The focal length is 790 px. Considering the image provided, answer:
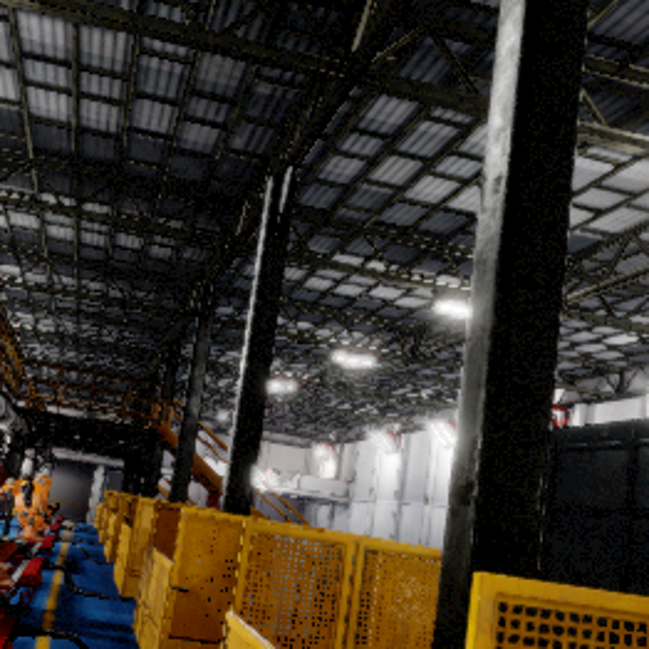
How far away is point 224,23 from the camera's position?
38.6ft

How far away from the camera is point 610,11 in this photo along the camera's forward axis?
36.0 ft

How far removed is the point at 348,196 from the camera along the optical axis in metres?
17.2

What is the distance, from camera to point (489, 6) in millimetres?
11014

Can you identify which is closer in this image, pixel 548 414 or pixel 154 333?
pixel 548 414

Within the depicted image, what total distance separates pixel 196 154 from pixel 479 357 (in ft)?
39.1

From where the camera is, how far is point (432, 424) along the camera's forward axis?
1586 inches

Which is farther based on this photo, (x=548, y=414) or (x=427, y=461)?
(x=427, y=461)

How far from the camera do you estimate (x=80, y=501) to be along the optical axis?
5048 centimetres

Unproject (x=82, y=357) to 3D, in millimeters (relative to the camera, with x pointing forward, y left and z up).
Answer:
(42146, 13401, -1928)

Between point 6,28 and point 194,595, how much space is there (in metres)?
9.14

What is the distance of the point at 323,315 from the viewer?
27.3m

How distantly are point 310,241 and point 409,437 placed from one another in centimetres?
2701

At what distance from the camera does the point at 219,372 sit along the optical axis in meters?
40.2

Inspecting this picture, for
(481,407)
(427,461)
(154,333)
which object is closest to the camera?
(481,407)

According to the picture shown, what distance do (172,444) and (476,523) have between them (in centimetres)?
1826

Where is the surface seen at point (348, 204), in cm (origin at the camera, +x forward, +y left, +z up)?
(1776, -39, 254)

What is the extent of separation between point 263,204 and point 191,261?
822 centimetres

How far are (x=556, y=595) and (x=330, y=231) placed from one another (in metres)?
17.0

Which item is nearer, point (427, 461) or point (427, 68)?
point (427, 68)

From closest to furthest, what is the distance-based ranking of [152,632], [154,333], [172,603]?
[172,603] → [152,632] → [154,333]

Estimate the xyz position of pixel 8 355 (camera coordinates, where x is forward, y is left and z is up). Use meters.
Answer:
(17.20, 7.22, -0.73)

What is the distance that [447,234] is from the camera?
18.9 m
